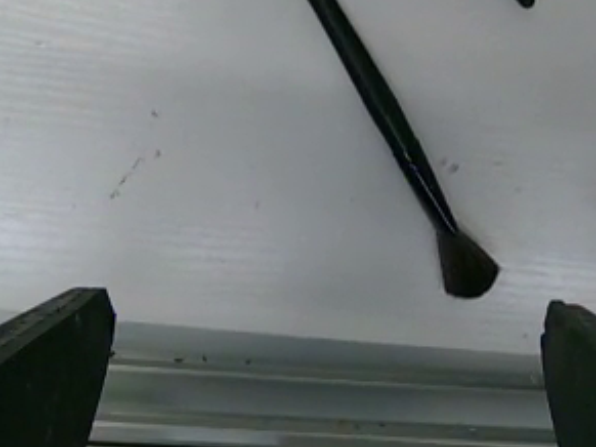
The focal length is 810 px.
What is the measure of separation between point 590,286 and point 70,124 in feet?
0.75

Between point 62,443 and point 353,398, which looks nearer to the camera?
point 62,443

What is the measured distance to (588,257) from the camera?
343 mm

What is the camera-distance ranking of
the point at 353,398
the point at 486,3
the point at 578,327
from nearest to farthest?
the point at 578,327, the point at 486,3, the point at 353,398

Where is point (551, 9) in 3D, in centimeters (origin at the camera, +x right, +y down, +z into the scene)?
(9.9, -8.3, 30.6)

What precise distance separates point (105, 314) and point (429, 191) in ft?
0.62

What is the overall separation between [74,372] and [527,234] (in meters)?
0.24

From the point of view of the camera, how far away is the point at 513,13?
30.6 cm

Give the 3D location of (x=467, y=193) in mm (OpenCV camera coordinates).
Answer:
(70, -12, 329)

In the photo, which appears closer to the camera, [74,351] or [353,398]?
[74,351]

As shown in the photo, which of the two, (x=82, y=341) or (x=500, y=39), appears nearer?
(x=82, y=341)

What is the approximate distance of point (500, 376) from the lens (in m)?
0.37

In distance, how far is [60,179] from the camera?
316 mm

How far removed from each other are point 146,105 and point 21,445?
0.21 metres

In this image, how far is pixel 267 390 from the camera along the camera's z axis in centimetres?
37.1

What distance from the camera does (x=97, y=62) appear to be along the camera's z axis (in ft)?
0.99

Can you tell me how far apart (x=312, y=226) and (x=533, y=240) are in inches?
3.75

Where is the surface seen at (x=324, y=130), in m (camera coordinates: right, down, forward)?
(0.011, -0.037, 0.316)

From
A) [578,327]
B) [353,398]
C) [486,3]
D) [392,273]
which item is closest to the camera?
[578,327]

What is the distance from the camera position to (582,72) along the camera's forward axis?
1.035 ft

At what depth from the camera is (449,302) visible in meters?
0.34

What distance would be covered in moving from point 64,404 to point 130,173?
19.5cm

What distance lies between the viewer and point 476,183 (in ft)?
1.08
